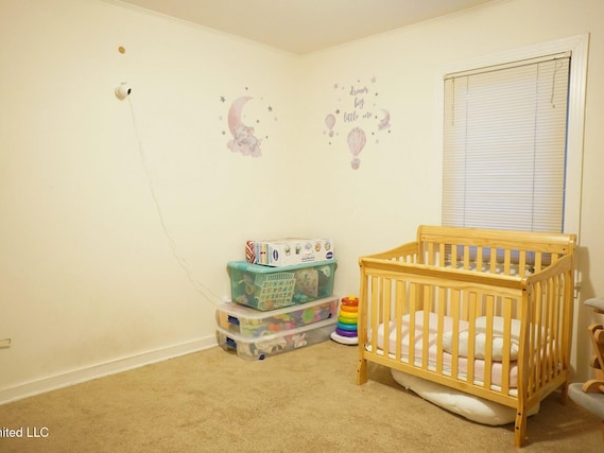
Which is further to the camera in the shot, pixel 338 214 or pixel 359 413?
pixel 338 214

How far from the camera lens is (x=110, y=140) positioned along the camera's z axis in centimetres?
268

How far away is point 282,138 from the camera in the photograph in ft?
12.0

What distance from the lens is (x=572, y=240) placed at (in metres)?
2.29

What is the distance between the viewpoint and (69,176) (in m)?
2.53

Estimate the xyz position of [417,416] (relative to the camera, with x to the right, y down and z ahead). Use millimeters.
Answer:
(565, 929, 2233)

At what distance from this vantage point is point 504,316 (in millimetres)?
2011

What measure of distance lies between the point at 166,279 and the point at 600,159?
2.60 metres

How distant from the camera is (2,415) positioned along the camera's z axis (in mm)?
2200

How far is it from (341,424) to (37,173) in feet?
6.65

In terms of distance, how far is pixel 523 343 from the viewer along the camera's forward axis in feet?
6.40

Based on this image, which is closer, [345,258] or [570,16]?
[570,16]

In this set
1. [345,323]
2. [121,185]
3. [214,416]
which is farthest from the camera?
[345,323]

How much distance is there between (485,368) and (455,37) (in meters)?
1.96

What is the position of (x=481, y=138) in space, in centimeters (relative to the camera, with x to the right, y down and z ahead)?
(108, -53, 276)

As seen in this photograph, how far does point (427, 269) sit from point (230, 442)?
4.03 ft

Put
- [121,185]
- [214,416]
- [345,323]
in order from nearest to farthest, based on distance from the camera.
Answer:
[214,416] → [121,185] → [345,323]

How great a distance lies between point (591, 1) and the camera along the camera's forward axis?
2.33 m

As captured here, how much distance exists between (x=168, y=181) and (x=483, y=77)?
6.75 ft

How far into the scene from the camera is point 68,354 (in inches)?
101

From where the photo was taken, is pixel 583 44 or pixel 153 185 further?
pixel 153 185

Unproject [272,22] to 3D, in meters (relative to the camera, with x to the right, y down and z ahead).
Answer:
(-0.20, -1.34, 2.99)

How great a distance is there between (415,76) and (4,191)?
8.27 ft
